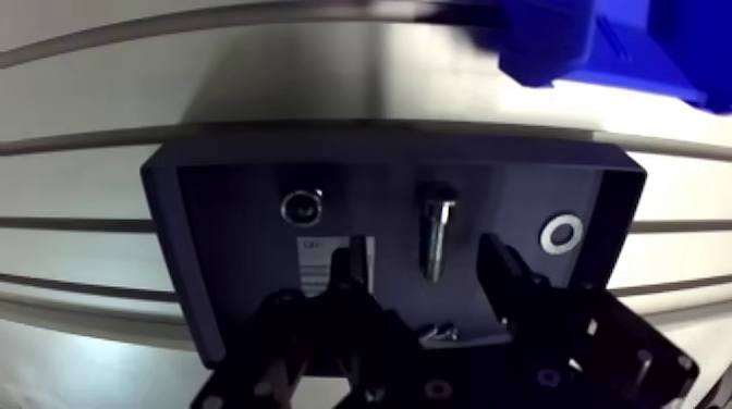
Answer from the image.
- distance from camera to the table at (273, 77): 6.4 inches
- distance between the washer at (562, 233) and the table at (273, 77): 6.1 inches
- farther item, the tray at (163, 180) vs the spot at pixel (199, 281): The spot at pixel (199, 281)
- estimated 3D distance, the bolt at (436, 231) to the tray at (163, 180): 4.5 inches
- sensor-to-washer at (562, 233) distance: 7.5 inches
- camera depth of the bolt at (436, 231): 7.0 inches
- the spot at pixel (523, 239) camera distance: 7.6 inches
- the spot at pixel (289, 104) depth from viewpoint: 6.6 inches
